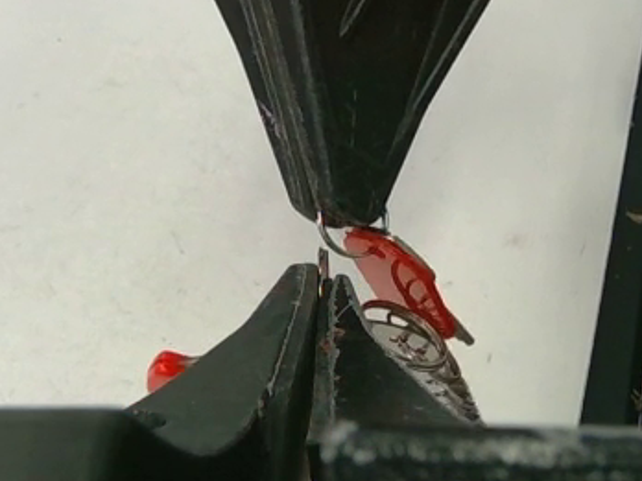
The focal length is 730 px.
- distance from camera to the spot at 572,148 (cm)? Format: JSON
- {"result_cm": 51.5}
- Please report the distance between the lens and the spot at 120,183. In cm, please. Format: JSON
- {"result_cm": 59.5}
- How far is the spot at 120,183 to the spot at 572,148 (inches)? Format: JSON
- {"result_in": 14.0}
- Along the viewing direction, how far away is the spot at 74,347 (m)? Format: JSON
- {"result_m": 0.510}
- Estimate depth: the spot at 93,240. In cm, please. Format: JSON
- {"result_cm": 56.5}
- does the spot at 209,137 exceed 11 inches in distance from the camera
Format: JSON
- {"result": true}
